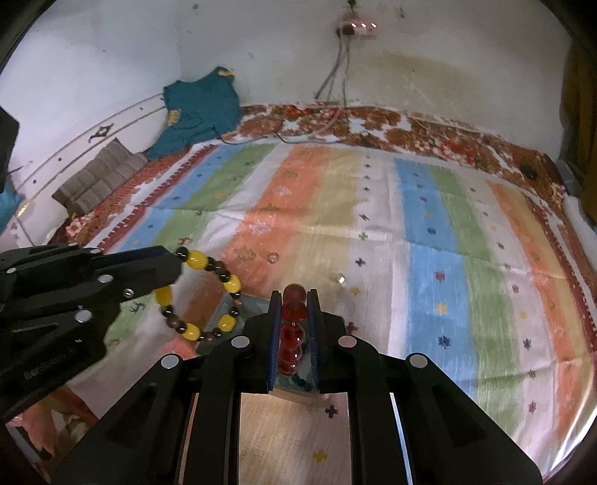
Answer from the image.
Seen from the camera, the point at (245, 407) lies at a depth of 8.2 in.
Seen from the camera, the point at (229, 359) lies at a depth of 2.6 in.
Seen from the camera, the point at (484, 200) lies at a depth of 18.7 in.
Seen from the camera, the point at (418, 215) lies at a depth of 17.1 in.
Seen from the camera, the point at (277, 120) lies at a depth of 33.9 in.
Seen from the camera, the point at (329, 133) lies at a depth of 29.9 in.
